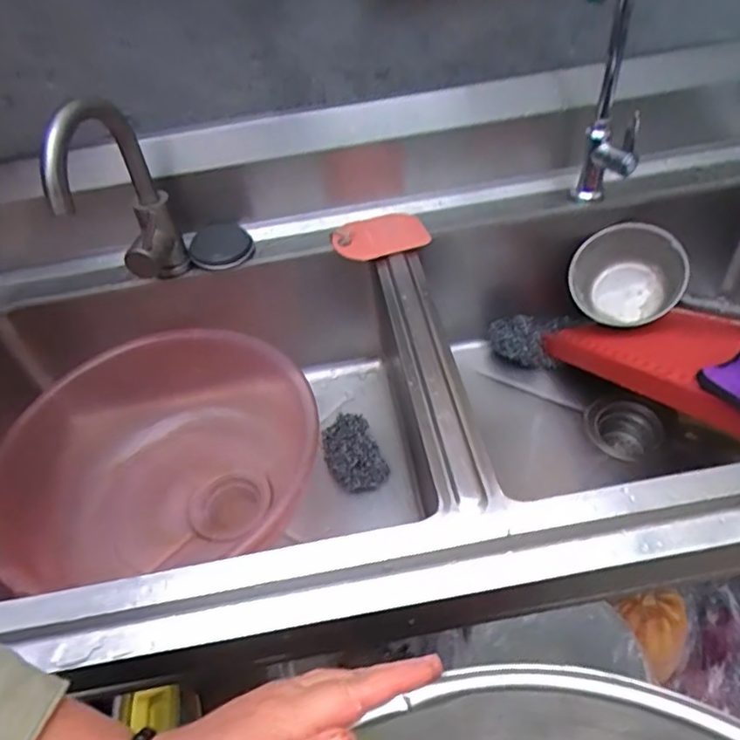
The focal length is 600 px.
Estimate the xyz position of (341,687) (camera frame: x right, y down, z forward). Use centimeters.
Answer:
(-1.4, 15.8, 29.9)

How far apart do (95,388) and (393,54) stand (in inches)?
23.65

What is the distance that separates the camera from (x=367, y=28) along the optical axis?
72.4 cm

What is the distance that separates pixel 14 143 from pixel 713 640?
131.2 centimetres

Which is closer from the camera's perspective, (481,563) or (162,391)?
(481,563)

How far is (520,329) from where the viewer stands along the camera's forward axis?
34.26 inches

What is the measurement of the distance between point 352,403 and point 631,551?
1.563ft

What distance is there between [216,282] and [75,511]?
1.103 feet

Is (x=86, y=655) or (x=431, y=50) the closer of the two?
(x=86, y=655)

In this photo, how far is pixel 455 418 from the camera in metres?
0.57

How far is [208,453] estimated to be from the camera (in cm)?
85.3

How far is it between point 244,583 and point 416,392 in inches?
9.54

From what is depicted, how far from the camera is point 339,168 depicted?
75.3 centimetres

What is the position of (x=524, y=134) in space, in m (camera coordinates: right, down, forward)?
(0.205, -0.311, 0.796)

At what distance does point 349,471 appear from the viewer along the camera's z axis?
2.522 feet

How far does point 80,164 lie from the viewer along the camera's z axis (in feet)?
2.53

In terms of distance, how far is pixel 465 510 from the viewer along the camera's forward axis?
1.684ft

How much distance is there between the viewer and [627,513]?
492 mm

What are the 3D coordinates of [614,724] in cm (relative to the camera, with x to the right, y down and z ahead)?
(13.1, 18.9, 32.1)

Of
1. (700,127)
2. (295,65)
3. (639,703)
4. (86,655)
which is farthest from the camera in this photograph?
(700,127)

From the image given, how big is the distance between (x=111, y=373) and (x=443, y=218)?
19.77 inches

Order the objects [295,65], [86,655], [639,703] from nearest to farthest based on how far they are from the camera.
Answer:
[639,703], [86,655], [295,65]

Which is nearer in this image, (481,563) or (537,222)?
(481,563)
